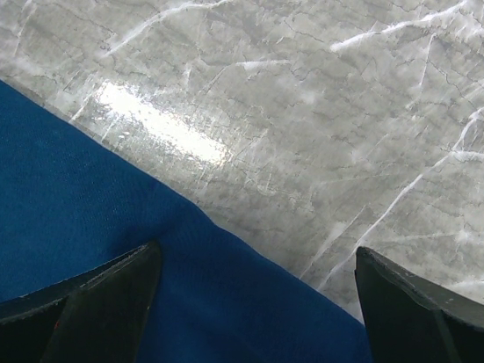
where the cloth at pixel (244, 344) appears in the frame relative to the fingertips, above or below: Below.
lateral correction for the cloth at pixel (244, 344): 5 mm to the left.
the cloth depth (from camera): 162 mm.
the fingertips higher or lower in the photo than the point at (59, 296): Higher.
